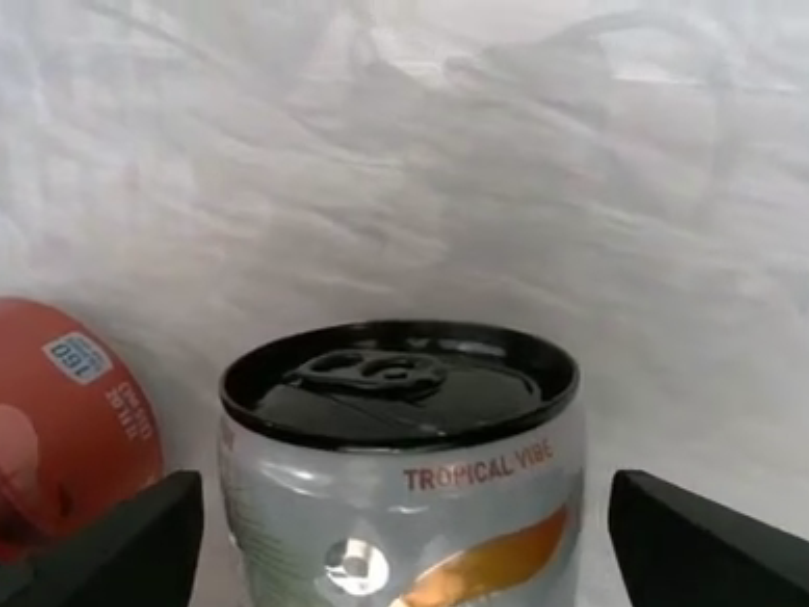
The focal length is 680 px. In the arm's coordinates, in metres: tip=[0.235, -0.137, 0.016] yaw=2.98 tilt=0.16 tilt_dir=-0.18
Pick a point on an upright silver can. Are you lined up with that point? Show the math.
Upright silver can: at (400, 545)
Where the gripper would land: (401, 498)
Error right in the image ~ 0.001 m
Error up in the image ~ 0.007 m (measured parallel to the ground, though from here the point appears below the landing spot)
Image right, in the arm's axes = (cos(yaw), sin(yaw)) = (cos(2.98), sin(2.98)) = (-0.987, 0.161)
Image up, in the arm's axes = (-sin(yaw), cos(yaw)) = (-0.161, -0.987)
Move = error right * image right + error up * image up = 0.001 * (-0.987, 0.161) + 0.007 * (-0.161, -0.987) = (-0.002, -0.007) m
Target = tip + move = (0.235, -0.137) + (-0.002, -0.007) = (0.233, -0.144) m
Length of the move = sqrt((-0.002)**2 + (-0.007)**2) = 0.007 m
Lined up (within 0.02 m)? 0.007 < 0.02, so yes
